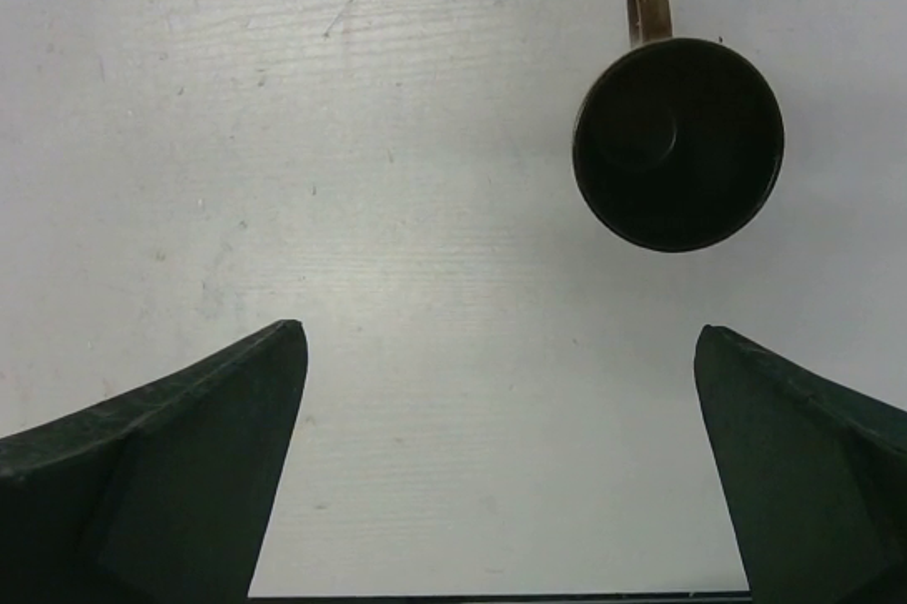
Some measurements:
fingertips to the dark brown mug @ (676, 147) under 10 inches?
yes

